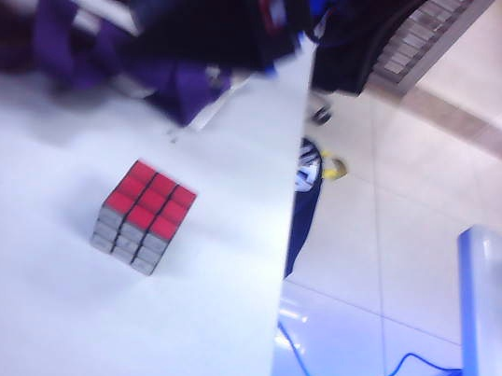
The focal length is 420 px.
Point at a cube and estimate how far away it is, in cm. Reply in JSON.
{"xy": [144, 216], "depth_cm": 31.9}
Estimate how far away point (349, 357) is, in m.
1.286
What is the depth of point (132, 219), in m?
0.315
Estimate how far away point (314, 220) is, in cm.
155.4
